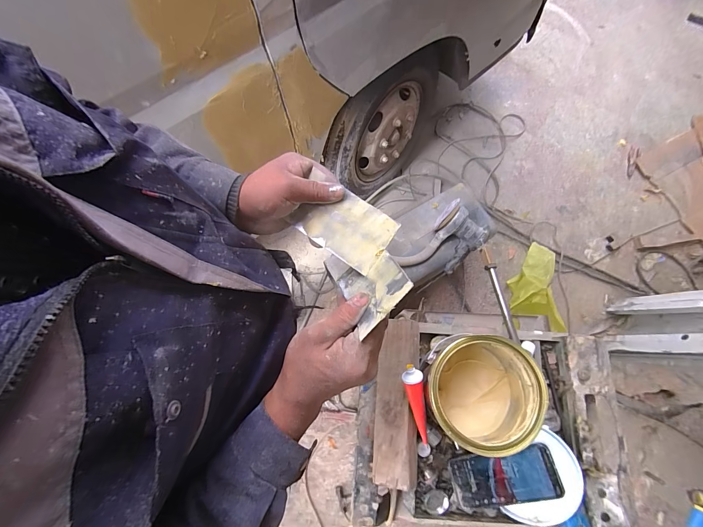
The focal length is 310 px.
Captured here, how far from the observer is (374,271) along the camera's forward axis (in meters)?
0.362

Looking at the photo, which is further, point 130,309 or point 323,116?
point 323,116

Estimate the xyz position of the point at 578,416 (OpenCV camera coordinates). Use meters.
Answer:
(0.403, 0.272, 0.558)

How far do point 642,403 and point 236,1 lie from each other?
199.5 cm

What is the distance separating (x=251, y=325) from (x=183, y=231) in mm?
118

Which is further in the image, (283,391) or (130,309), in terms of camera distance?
(283,391)

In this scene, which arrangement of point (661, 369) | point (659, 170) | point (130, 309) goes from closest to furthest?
point (130, 309), point (661, 369), point (659, 170)

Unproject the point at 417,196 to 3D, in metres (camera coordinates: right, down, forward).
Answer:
(0.347, -0.356, 1.656)

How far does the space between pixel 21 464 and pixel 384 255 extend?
1.016 feet

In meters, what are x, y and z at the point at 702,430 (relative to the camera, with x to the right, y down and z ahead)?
(1.546, 0.737, 1.383)

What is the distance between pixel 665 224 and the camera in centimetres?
163.3

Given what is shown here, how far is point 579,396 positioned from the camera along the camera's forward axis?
22.17 inches

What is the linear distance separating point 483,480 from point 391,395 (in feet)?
0.653

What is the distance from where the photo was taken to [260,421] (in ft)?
1.059

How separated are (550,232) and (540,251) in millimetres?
180

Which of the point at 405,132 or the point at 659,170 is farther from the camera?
the point at 659,170

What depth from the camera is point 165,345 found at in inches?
8.66

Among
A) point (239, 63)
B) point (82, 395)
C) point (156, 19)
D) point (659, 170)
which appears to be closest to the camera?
point (82, 395)

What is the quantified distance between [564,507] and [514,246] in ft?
4.215

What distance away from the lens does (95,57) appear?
0.536 metres

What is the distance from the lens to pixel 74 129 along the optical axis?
0.211 m

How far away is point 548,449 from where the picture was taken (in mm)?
502

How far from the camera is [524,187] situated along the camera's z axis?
1680mm
